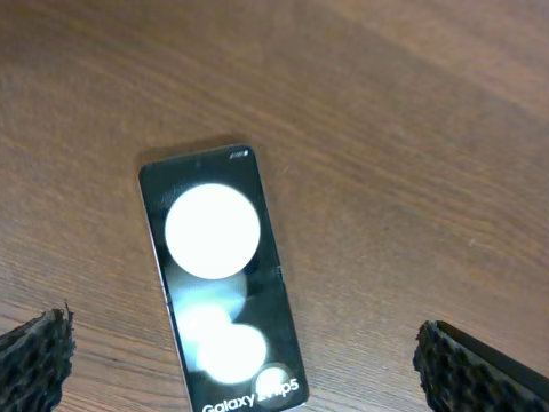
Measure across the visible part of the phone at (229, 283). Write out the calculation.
Actual span ≈ 7.1 cm
Opposite edges: (166, 298), (281, 272)
Span in pixels = √((281 - 166)² + (298 - 272)²) = 118 px
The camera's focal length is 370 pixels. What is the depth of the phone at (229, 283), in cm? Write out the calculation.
Depth = focal length × actual span / span in pixels = 370 × 7.1 / 118 = 22.3 cm
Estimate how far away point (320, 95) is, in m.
0.247
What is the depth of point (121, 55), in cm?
22.7
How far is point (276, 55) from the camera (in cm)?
24.4
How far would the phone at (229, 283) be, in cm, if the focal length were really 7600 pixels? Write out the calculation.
Depth = focal length × actual span / span in pixels = 7600 × 7.1 / 118 = 457.3 cm
